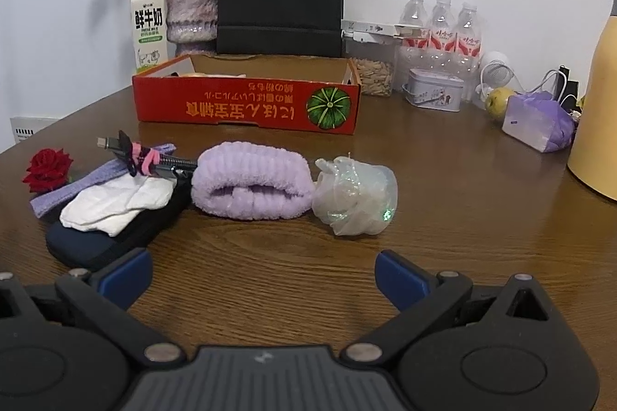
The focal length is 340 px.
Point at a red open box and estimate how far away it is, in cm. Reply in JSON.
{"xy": [245, 108], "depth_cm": 46.2}
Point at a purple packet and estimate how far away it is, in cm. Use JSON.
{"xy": [538, 120], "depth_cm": 42.0}
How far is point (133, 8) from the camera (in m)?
0.619
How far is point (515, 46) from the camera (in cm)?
59.8
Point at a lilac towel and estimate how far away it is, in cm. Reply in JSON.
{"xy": [252, 182], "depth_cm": 27.4}
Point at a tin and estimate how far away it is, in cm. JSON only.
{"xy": [434, 90], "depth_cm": 57.8}
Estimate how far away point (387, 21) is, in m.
0.670
